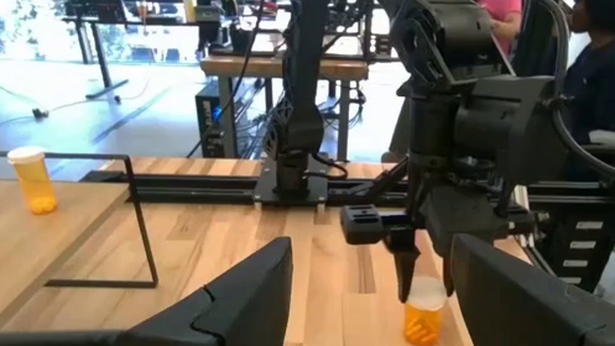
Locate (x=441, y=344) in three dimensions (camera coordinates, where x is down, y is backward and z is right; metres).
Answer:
(0.192, -0.432, 0.150)

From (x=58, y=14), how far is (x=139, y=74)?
0.91m

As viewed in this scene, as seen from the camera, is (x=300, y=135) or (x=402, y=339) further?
(x=300, y=135)

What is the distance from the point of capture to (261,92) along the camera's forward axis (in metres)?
3.16

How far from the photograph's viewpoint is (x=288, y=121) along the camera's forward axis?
2.037ft

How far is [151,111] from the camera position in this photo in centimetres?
365.6

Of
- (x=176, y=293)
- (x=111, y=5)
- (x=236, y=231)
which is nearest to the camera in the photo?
(x=176, y=293)

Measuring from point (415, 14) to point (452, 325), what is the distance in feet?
1.14

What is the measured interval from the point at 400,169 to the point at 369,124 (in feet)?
8.98

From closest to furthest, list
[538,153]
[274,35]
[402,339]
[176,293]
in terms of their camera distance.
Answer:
[538,153], [402,339], [176,293], [274,35]

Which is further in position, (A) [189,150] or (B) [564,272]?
(A) [189,150]

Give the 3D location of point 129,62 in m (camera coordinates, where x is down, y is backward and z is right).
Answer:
(-1.161, -4.358, -1.863)

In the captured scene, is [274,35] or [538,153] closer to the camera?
[538,153]

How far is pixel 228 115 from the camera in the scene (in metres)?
2.08

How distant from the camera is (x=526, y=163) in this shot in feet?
0.90

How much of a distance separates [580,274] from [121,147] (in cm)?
290.3

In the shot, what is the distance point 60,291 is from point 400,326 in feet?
1.40

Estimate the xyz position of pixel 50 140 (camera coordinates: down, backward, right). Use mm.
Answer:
(-238, -3056, -1881)

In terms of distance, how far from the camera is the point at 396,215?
1.262 ft

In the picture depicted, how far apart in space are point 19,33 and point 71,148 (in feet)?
7.36

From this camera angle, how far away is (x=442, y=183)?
0.35 metres

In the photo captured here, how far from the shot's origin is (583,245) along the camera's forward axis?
0.70 metres

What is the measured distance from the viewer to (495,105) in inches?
11.50
